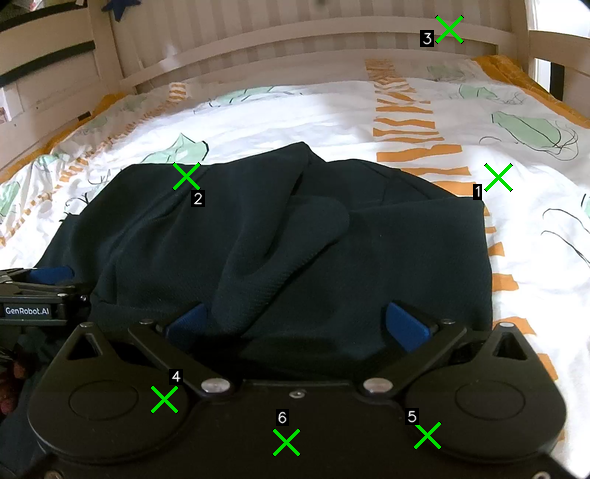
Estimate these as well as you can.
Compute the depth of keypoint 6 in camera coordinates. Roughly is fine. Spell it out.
four centimetres
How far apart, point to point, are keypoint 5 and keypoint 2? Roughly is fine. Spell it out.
twenty-eight centimetres
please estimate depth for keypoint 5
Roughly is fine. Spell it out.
four centimetres
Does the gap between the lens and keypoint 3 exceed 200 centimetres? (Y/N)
N
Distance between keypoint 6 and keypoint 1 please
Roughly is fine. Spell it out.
twenty-eight centimetres
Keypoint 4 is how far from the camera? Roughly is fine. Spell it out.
five centimetres
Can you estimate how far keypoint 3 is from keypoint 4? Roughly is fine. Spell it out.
one hundred twenty centimetres
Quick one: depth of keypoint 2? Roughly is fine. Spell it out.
twenty-six centimetres
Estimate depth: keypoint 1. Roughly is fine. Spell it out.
twenty-one centimetres
